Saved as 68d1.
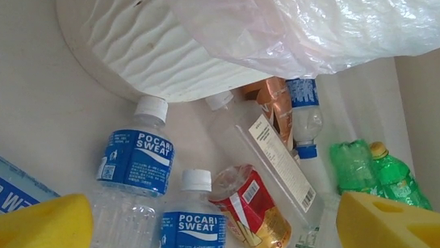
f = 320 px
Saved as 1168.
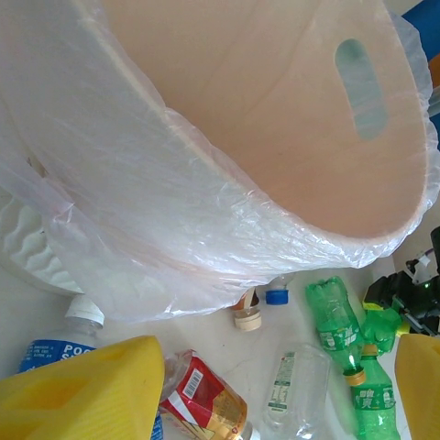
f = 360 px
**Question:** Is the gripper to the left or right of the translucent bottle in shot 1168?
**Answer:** left

